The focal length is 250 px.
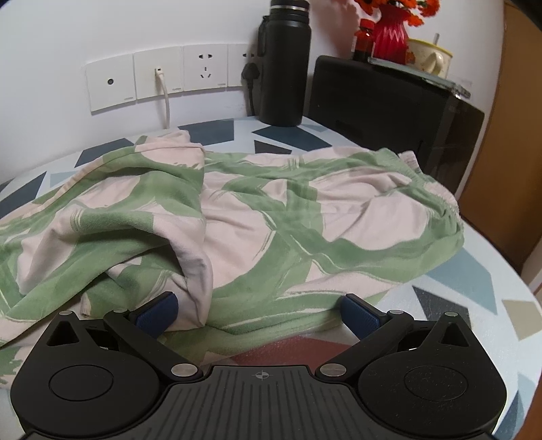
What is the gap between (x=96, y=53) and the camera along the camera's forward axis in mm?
264

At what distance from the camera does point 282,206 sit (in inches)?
9.22

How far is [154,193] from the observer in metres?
0.14

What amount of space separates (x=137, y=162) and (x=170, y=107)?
31.3cm

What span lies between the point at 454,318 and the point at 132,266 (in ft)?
0.49

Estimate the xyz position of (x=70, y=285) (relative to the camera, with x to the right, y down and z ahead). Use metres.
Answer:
(-0.101, 0.027, 0.107)

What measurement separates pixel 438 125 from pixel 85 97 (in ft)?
1.79

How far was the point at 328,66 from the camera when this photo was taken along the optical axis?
395 millimetres

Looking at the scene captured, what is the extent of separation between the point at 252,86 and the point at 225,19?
0.481 ft

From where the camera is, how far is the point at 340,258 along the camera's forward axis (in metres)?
0.18

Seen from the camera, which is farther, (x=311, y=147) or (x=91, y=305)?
(x=311, y=147)

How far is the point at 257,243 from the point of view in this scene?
0.642 ft

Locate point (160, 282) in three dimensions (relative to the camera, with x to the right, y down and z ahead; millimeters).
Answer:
(-50, 24, 122)

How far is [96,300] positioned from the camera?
0.12 m

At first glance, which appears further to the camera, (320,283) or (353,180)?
(353,180)

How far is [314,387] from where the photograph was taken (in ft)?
0.16

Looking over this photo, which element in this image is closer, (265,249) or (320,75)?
(265,249)

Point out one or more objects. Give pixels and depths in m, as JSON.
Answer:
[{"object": "round table", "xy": [474, 288], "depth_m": 0.168}, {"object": "black flask", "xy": [283, 61], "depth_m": 0.349}, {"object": "red vase", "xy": [390, 36], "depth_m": 0.335}, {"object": "garment", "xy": [257, 217], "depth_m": 0.219}]
